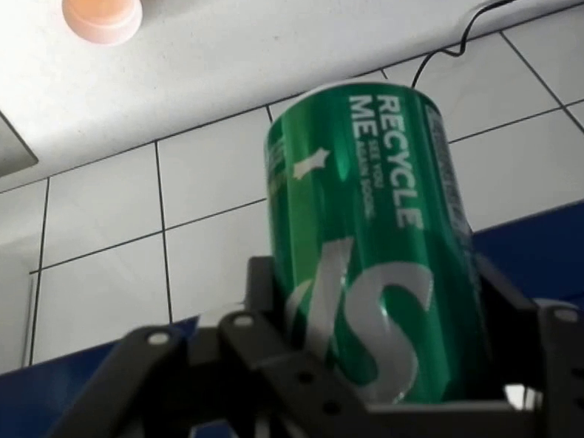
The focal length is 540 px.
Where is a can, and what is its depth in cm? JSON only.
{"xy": [358, 187], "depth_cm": 13.7}
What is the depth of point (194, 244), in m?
0.789
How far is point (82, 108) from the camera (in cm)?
86.0
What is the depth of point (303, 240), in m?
0.139
